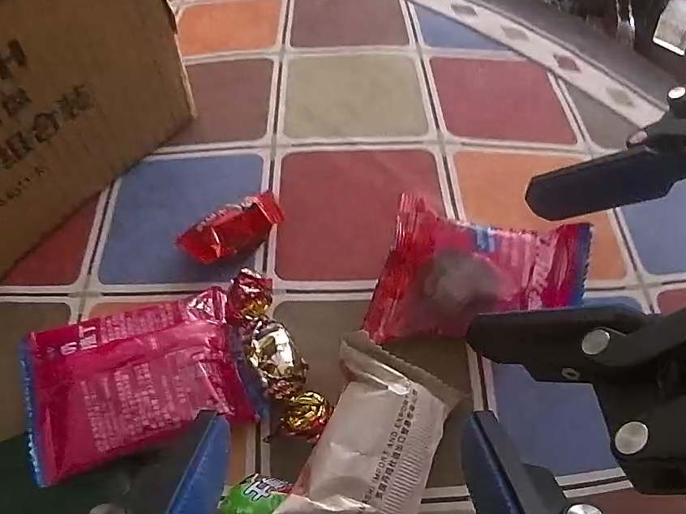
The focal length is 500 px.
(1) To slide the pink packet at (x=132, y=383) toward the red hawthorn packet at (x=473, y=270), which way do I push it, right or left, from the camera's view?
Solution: Right
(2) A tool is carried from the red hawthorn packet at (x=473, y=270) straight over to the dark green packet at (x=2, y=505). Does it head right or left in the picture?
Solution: Left
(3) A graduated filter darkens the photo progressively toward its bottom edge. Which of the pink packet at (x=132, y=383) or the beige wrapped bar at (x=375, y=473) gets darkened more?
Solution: The beige wrapped bar
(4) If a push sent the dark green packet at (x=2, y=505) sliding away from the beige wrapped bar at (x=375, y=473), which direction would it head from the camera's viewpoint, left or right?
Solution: Left
